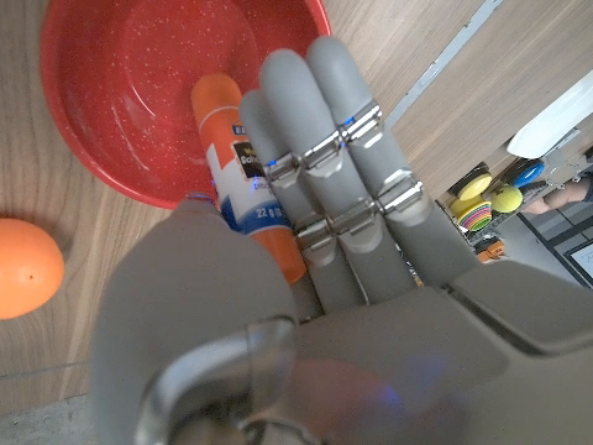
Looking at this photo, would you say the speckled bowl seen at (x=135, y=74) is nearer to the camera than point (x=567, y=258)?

Yes

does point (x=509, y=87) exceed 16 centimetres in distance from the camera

Yes

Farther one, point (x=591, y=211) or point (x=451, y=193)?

Point (x=591, y=211)

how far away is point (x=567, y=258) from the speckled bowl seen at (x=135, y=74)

202.8 centimetres

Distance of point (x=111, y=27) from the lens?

15.3 centimetres

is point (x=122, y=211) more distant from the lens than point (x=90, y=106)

Yes

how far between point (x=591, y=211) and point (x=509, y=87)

174.6 centimetres

